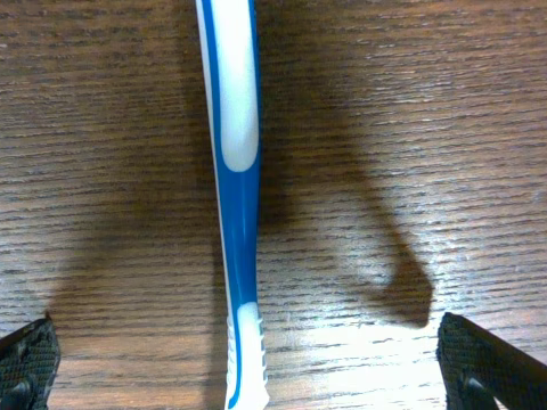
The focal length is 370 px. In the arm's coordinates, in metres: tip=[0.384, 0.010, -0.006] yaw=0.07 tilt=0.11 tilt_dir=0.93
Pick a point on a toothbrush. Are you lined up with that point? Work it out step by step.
Toothbrush: at (227, 17)
Where the gripper would land: (234, 339)
Error right in the picture ≈ -0.002 m
Error up in the picture ≈ 0.074 m
Picture right, in the arm's axes = (cos(yaw), sin(yaw)) = (cos(0.07), sin(0.07)) = (0.998, 0.070)
Picture up, in the arm's axes = (-sin(yaw), cos(yaw)) = (-0.070, 0.998)
Move = error right · picture right + error up · picture up = -0.002 · (0.998, 0.070) + 0.074 · (-0.070, 0.998) = (-0.007, 0.074) m
Target = tip + move = (0.384, 0.010) + (-0.007, 0.074) = (0.377, 0.084) m
Length of the move = √((-0.007)² + 0.074²) = 0.074 m
Lined up (within 0.02 m)? 0.074 ≥ 0.02, so no
